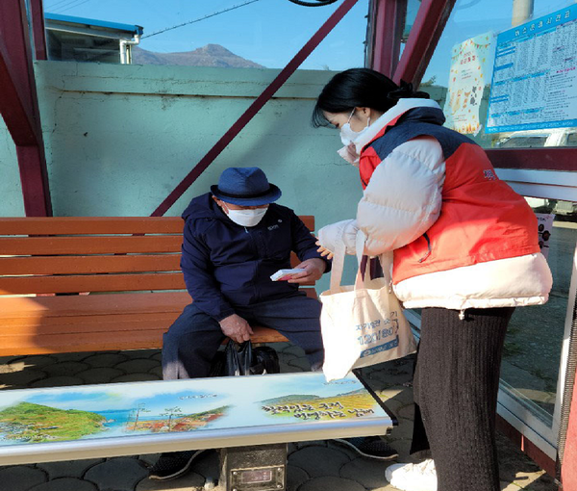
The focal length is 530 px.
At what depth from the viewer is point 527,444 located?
7.67 ft

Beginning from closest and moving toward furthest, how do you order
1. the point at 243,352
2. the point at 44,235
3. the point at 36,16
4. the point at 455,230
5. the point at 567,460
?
the point at 455,230 < the point at 567,460 < the point at 243,352 < the point at 44,235 < the point at 36,16

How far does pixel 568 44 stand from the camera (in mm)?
2129

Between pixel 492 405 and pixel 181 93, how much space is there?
316 cm

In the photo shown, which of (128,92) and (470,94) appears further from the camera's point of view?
(128,92)

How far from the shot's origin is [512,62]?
247 centimetres

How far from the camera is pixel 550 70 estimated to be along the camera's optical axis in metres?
2.23

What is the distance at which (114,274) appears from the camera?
3.28 m

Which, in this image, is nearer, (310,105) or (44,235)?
(44,235)

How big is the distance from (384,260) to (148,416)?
986 millimetres

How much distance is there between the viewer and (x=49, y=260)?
10.5 ft

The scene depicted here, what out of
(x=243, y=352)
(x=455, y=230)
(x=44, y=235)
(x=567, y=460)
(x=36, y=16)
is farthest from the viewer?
(x=36, y=16)

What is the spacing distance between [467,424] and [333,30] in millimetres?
3300

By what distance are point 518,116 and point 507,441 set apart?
157cm

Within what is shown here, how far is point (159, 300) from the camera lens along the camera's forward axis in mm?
3225

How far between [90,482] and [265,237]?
1.37 metres

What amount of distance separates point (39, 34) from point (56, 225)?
5.47 ft

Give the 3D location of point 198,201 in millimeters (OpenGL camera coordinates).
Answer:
(-464, 226, -2730)

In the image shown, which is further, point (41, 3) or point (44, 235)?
point (41, 3)

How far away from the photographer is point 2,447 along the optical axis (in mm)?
1636

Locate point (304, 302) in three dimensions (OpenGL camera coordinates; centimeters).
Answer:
(8, -30, -273)

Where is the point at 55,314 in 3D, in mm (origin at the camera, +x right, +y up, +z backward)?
(-1310, -386, -2975)

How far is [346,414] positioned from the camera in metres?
1.87
